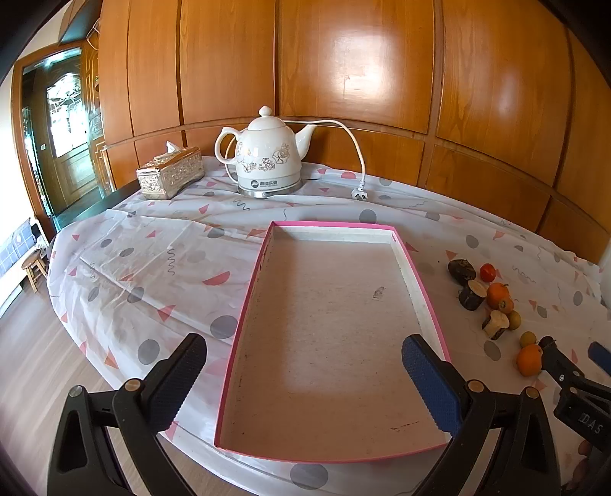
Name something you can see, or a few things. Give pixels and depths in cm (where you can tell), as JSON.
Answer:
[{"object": "shallow pink-rimmed tray", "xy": [417, 284], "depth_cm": 24.7}, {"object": "silver tissue box", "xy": [170, 172], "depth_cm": 49.4}, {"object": "white ceramic kettle", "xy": [269, 153], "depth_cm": 43.0}, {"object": "small stool", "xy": [34, 265]}]

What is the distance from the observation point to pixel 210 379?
18.7 cm

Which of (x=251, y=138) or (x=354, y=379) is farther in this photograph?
(x=251, y=138)

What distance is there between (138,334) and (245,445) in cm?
17.5

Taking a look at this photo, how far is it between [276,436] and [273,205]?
37.7 centimetres

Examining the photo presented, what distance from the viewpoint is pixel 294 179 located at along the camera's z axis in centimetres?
49.9

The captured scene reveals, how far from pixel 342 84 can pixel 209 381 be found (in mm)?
601

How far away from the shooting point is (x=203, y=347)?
0.101 m

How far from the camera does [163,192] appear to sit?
0.499m

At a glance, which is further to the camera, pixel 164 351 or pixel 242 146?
pixel 242 146

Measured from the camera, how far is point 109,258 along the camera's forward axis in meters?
0.328

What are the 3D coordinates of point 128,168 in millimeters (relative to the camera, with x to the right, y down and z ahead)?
(-891, -498, 871)

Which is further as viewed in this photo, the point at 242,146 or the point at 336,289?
the point at 242,146

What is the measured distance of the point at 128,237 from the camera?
0.386 metres

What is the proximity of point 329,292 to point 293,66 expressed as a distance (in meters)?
0.545

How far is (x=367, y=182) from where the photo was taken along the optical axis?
20.50 inches

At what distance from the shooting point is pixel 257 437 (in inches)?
5.77

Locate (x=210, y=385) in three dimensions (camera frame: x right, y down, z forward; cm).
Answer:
(-8.5, 11.0, 18.2)
